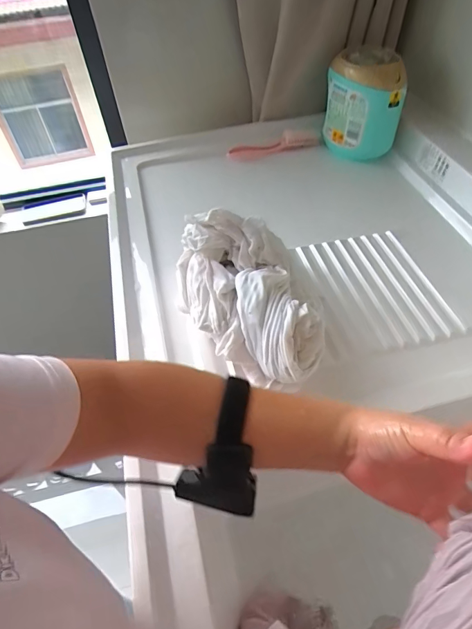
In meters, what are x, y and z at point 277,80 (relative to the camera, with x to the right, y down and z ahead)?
(0.086, -0.483, 0.845)

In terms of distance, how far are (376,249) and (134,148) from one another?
546mm

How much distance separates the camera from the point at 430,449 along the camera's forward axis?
0.27 meters

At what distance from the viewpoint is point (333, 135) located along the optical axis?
0.81 meters

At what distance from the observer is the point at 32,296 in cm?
118.2

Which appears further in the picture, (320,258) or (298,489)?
(320,258)

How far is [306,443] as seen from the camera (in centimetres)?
32.4

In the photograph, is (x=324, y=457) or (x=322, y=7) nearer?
(x=324, y=457)

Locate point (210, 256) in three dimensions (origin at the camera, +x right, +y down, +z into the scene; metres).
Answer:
(-0.032, -0.073, 0.510)

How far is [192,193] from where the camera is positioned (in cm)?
93.1

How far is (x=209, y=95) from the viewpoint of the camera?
1.00 meters

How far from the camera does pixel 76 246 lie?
1.10 metres

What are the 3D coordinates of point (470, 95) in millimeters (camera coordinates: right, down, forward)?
(546, -512, 956)

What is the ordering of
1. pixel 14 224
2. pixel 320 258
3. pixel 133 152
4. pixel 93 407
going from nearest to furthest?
pixel 93 407 → pixel 320 258 → pixel 133 152 → pixel 14 224

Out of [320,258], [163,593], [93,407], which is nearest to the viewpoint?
[93,407]

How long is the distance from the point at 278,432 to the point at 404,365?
254 mm

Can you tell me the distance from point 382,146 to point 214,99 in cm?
45.5

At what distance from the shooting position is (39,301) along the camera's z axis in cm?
119.9

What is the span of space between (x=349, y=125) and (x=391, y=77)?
100 mm

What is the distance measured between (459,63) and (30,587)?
3.728 ft

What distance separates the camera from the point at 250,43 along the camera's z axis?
91.4 centimetres

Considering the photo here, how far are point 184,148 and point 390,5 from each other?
0.47 m

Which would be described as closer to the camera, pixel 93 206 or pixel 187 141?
pixel 187 141
